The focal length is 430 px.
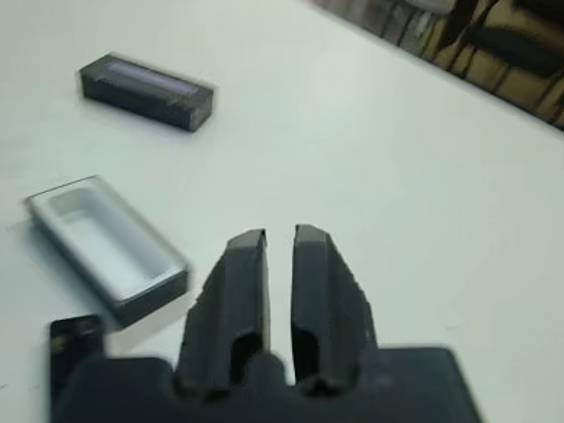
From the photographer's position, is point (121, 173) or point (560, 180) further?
point (560, 180)

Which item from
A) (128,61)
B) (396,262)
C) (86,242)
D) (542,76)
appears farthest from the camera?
(542,76)

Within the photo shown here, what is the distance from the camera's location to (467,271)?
12.78 inches

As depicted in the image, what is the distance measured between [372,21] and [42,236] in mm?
3178

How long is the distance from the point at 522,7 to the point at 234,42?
2.130 metres

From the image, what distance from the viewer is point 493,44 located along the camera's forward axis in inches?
78.71

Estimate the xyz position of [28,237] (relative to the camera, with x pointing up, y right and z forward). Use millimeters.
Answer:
(-17, -160, 269)

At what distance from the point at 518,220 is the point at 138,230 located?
32.5 centimetres

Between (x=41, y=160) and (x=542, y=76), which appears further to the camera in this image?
(x=542, y=76)

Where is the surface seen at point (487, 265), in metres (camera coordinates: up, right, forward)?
(-0.042, 0.160, 0.336)

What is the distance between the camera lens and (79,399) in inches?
2.15

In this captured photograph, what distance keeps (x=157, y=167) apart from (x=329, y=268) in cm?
28.6

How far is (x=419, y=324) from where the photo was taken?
0.275 metres

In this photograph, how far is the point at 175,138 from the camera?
1.272 ft

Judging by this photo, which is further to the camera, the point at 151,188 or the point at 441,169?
the point at 441,169

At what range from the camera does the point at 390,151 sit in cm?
44.1

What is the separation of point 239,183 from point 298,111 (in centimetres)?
15.2

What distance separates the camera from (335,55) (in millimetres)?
606

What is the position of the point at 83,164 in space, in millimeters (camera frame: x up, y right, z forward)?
(35, -153, 335)

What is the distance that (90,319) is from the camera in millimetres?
215

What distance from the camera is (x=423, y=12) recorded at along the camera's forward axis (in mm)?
2146

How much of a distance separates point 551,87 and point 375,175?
208.0cm

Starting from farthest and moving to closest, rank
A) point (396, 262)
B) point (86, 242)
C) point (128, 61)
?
point (128, 61) → point (396, 262) → point (86, 242)
